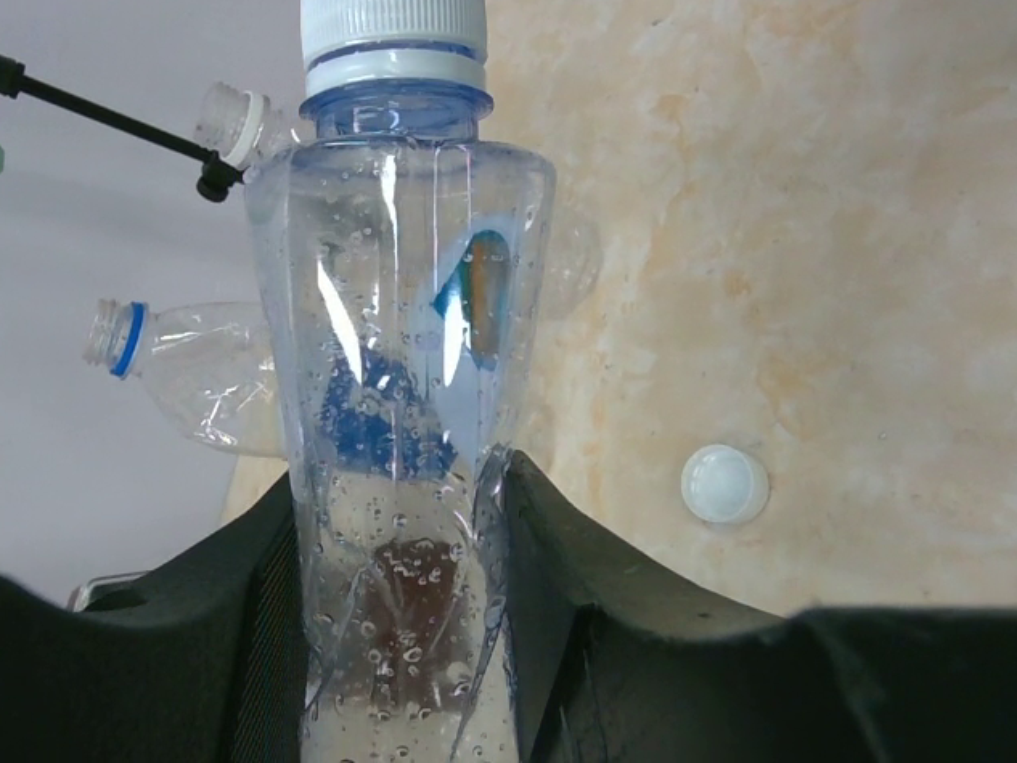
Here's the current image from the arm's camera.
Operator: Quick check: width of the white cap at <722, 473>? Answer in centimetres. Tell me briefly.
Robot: For the white cap at <722, 473>, the width is 3.3 cm.
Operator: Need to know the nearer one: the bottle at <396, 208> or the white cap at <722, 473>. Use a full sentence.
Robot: For the bottle at <396, 208> versus the white cap at <722, 473>, closer to the camera is the bottle.
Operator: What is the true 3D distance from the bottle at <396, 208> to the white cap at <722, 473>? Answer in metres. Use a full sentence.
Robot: As the crow flies, the bottle at <396, 208> to the white cap at <722, 473> is 0.228 m.
